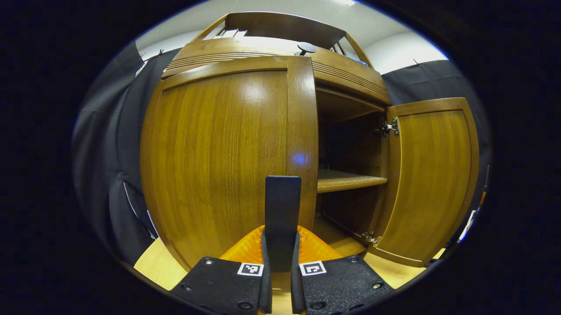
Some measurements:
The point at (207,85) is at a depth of 6 in.
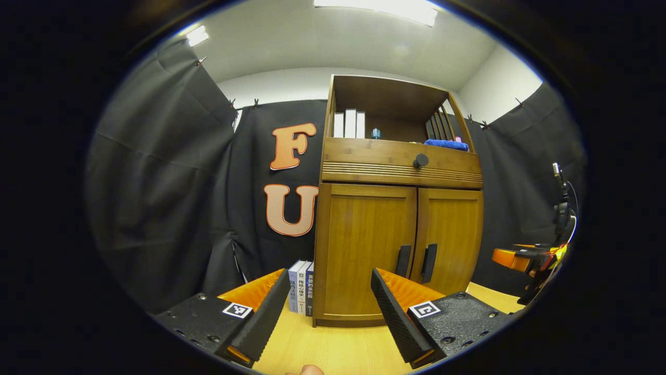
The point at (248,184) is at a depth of 36 in.
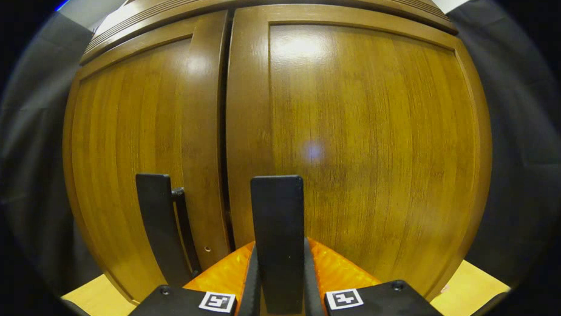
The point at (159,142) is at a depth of 6 in.
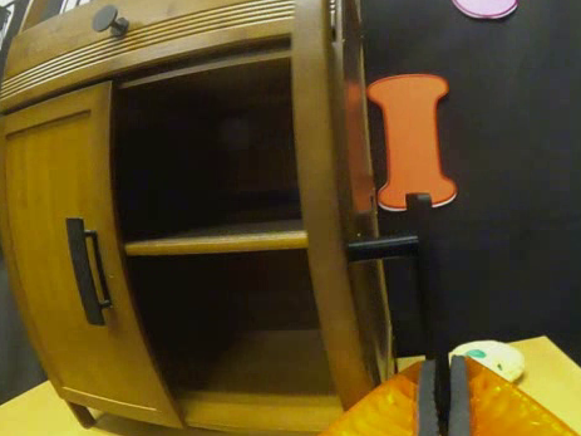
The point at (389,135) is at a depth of 32 in.
